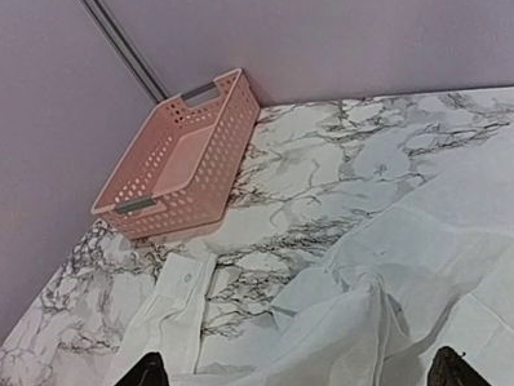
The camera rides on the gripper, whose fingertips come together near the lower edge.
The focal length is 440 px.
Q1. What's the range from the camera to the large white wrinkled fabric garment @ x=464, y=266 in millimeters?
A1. 344 millimetres

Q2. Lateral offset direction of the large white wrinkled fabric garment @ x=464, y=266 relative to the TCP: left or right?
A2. right

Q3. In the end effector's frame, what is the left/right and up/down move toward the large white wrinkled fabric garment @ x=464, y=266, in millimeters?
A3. right by 145 millimetres; down by 148 millimetres

